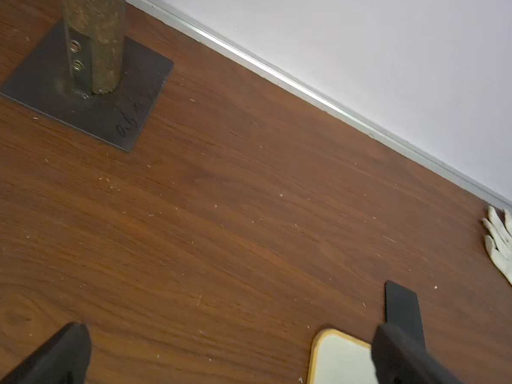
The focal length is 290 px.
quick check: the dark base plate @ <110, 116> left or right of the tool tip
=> left
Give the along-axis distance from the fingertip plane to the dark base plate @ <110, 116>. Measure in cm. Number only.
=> 26
